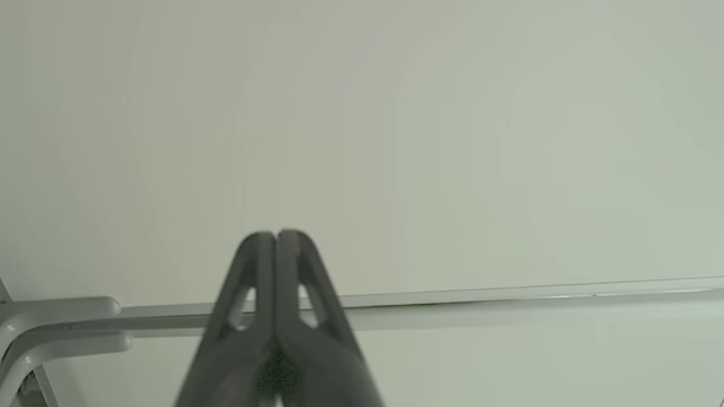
extra depth of the surface at x=563, y=328 over the surface at x=526, y=98 (millimeters):
237
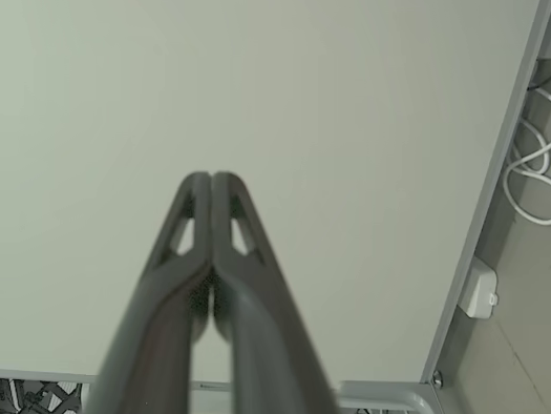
extra depth of the surface at x=76, y=312 over the surface at x=402, y=24 (millimeters):
209
